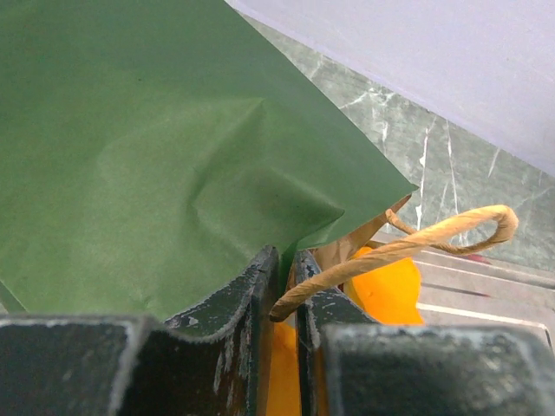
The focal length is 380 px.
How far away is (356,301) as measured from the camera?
1.031 ft

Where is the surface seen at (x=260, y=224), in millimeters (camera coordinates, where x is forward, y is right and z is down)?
(177, -8, 8)

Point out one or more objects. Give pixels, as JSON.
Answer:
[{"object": "tan cord handle", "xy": [420, 243]}]

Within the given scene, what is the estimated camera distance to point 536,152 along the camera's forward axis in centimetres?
51.1

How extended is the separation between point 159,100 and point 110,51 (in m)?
0.045

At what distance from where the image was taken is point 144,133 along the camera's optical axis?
196mm

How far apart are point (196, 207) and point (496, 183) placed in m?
0.445

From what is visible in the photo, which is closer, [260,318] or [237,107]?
[260,318]

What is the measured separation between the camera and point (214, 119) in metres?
0.198

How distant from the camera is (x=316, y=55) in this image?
462 millimetres

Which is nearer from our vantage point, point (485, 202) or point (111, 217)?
point (111, 217)

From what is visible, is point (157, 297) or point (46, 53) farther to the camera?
point (46, 53)

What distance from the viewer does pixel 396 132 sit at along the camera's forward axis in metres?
0.455

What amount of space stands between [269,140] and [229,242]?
0.056 metres

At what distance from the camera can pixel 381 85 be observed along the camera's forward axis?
0.481 meters

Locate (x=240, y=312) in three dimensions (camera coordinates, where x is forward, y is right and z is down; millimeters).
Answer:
(83, -8, 23)

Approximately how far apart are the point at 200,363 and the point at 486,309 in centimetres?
42.6

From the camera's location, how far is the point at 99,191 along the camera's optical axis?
0.609 ft
